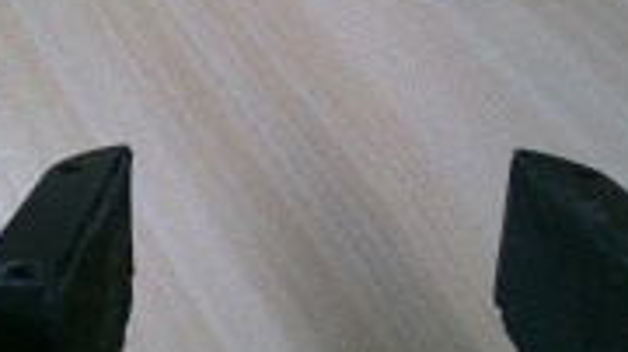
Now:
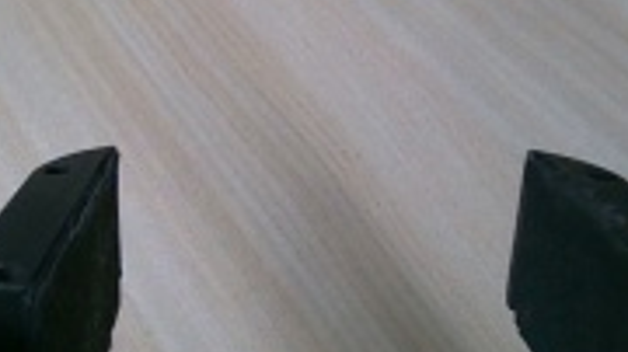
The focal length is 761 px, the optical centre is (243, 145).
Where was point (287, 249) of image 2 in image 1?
[364, 270]
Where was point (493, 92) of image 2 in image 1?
[586, 116]
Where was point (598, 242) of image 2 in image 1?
on the gripper
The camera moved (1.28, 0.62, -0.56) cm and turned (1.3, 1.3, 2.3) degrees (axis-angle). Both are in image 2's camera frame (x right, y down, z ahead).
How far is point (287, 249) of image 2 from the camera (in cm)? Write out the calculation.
In image 1: (364, 270)
Lens distortion: small
Corrected for the turn = (364, 270) rotated by (-1.3, -1.3, -2.3) degrees = (352, 283)
Disparity in x = 352 - 287 = 65 px
Pixels from centre = 352 - 243 = 109 px
Depth = (focal length × move right - pixels from centre × move ahead) / disparity = (761 × 1.28 - 109 × (-0.56)) / 65 = (974.08 - (-61.04)) / 65 = 1035.12 / 65 = 15.9 cm
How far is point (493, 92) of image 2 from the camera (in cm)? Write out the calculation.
In image 1: (586, 116)
Lens distortion: small
Corrected for the turn = (586, 116) rotated by (-1.3, -1.3, -2.3) degrees = (564, 120)
Disparity in x = 564 - 493 = 71 px
Pixels from centre = 564 - 243 = 321 px
Depth = (focal length × move right - pixels from centre × move ahead) / disparity = (761 × 1.28 - 321 × (-0.56)) / 71 = (974.08 - (-179.76)) / 71 = 1153.84 / 71 = 16.3 cm
